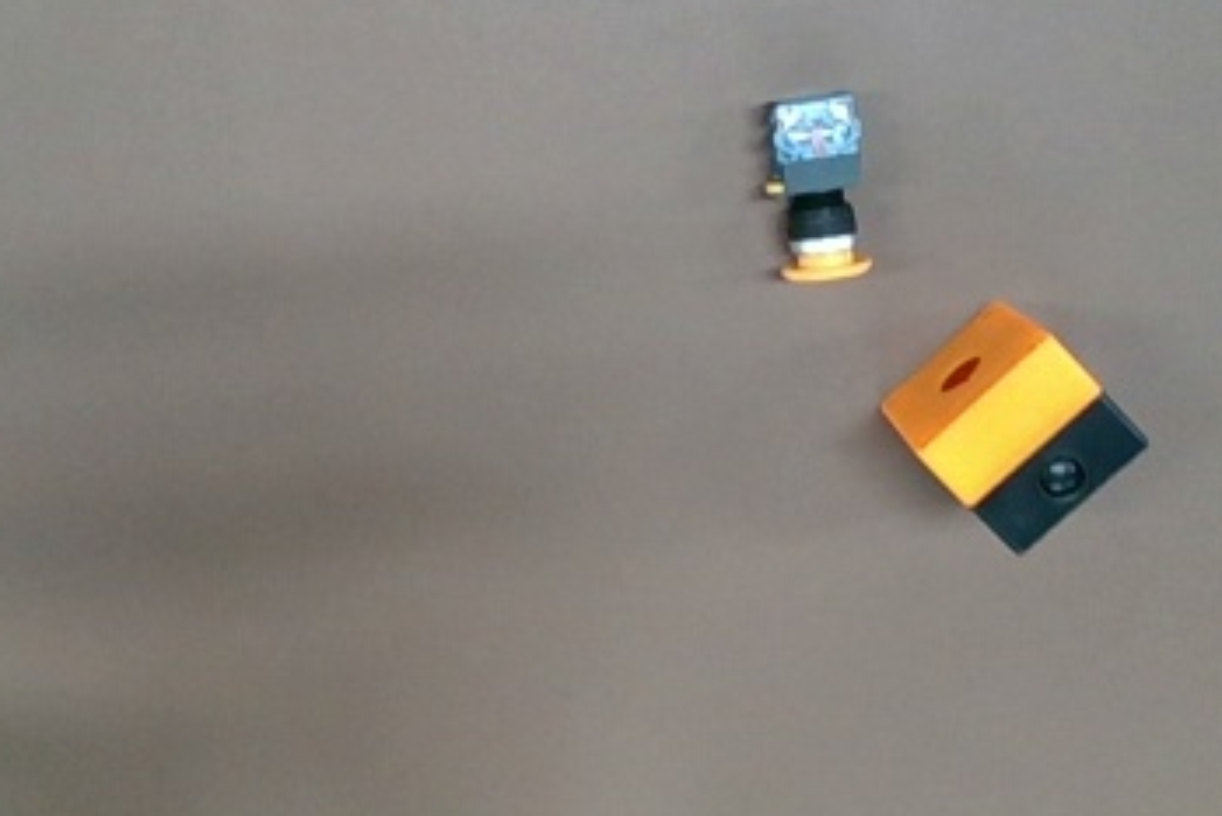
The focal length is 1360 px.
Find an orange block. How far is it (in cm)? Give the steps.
Location: (1006, 386)
Endpoints: (922, 461), (1056, 338)
Span in pixels = √((1056 − 922)² + (461 − 338)²) = 182 px
Physical span ≈ 7.1 cm
Distance from the camera = focal length × physical span / span in pixels = 1360 × 7.1 / 182 = 53.1 cm
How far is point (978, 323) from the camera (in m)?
0.60
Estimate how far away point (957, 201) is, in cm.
59.2
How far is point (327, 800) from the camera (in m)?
0.68
